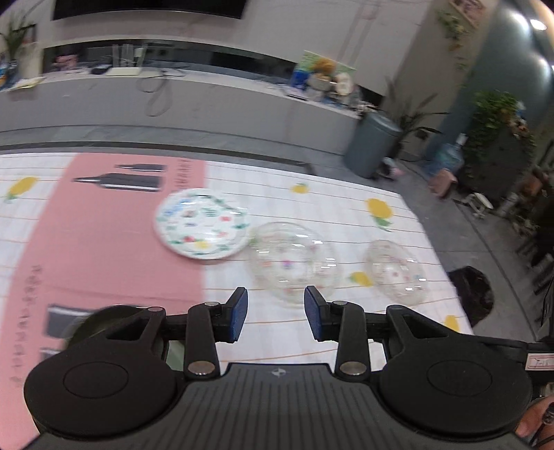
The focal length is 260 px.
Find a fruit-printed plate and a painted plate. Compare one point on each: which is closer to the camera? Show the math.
Fruit-printed plate: at (203, 224), depth ≈ 38.2 cm
Painted plate: at (399, 275), depth ≈ 44.9 cm
Depths: 38.2 < 44.9
Closer to the camera: fruit-printed plate
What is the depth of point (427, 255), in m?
0.532
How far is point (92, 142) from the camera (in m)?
1.040
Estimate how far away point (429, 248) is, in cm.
55.7
